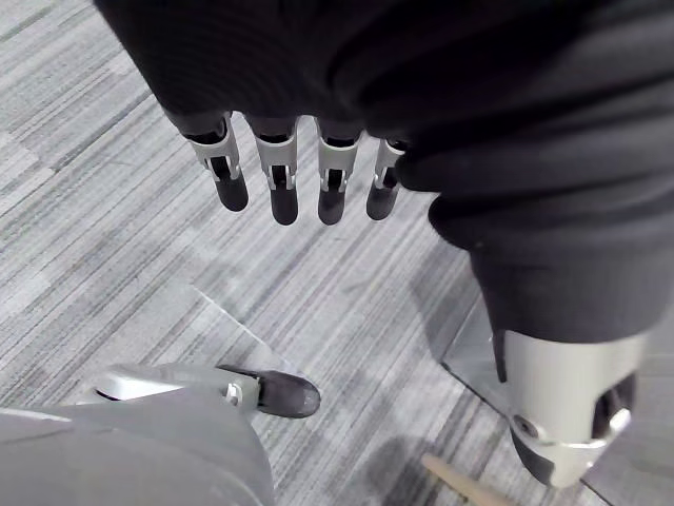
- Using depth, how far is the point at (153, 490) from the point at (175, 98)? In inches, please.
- roughly 6.4in
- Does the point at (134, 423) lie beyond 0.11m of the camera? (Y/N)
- Y
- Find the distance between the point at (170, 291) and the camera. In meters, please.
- roughly 0.542m
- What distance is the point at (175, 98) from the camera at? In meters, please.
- roughly 0.067m
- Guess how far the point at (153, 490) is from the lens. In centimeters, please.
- roughly 14.1cm
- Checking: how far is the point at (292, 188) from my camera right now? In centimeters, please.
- roughly 16.7cm
